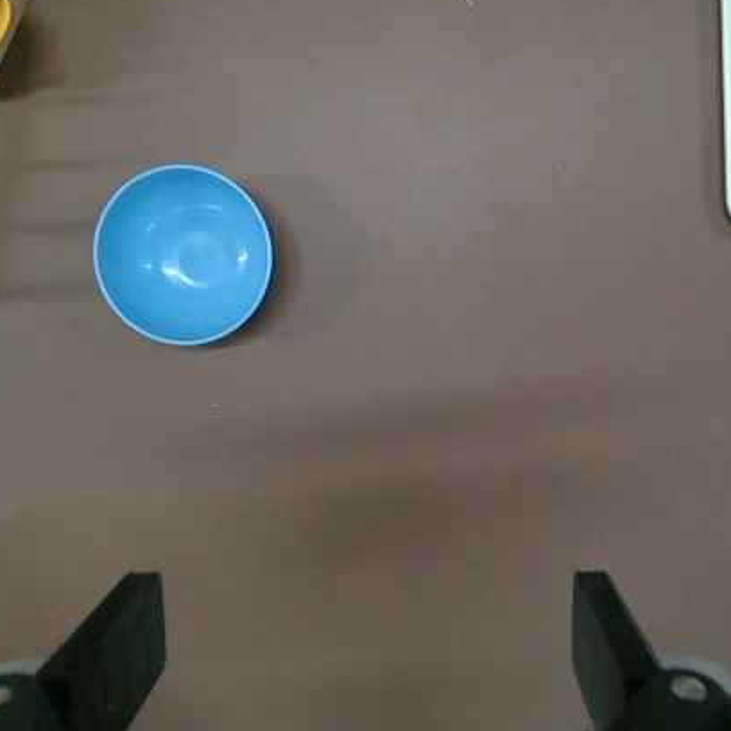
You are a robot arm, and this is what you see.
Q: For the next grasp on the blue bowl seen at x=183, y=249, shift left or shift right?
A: Left
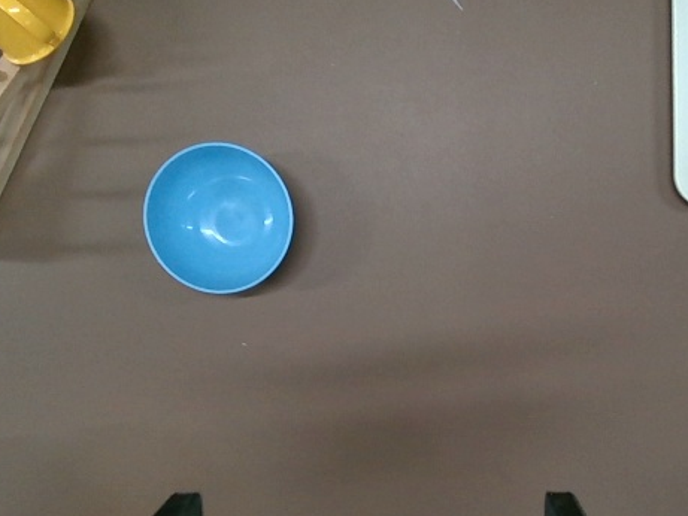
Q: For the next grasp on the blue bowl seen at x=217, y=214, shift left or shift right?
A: Left
